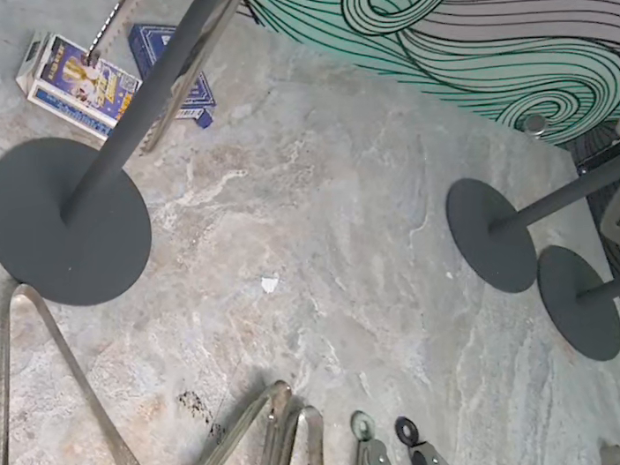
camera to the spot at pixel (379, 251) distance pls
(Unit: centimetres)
66.6 centimetres.

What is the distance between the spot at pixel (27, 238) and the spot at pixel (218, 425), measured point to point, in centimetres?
20.4 centimetres.

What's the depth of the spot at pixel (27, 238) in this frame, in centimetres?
42.0 centimetres.

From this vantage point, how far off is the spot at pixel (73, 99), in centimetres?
48.0 centimetres.

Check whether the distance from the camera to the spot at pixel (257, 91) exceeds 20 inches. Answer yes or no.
Yes.

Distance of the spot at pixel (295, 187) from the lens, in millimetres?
630 millimetres.

